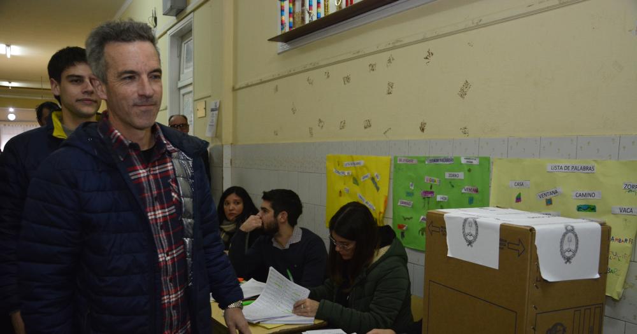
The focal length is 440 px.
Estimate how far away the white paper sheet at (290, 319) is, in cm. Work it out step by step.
Edge pixels: (260, 321), (313, 321)
True span ≈ 23.1 cm
Apparent span = 313 - 260 = 53 px
Distance = focal length · true span / apparent span = 440 · 23.1 / 53 = 191.8 cm
